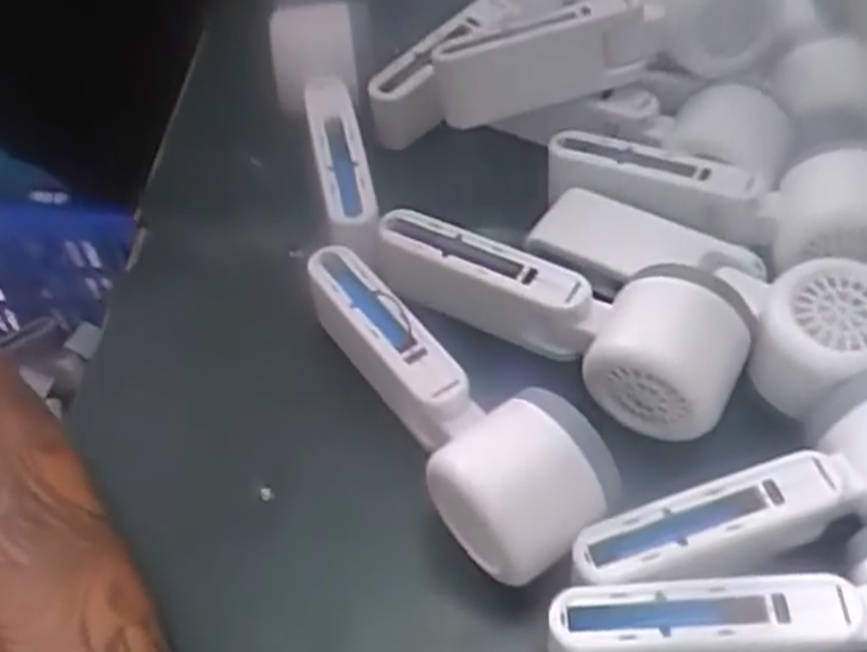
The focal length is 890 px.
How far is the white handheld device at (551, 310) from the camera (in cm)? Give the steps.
Endpoints: (380, 272), (750, 351)
True size ~ 15.9 cm
Apparent size = sqrt((750 - 380)**2 + (351 - 272)**2) = 378 px
Distance = focal length * true size / apparent size = 890 * 15.9 / 378 = 37.4 cm
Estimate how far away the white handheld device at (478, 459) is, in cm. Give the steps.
Endpoints: (325, 246), (560, 559)
True size ~ 15.5 cm
Apparent size = sqrt((560 - 325)**2 + (559 - 246)**2) = 391 px
Distance = focal length * true size / apparent size = 890 * 15.5 / 391 = 35.3 cm
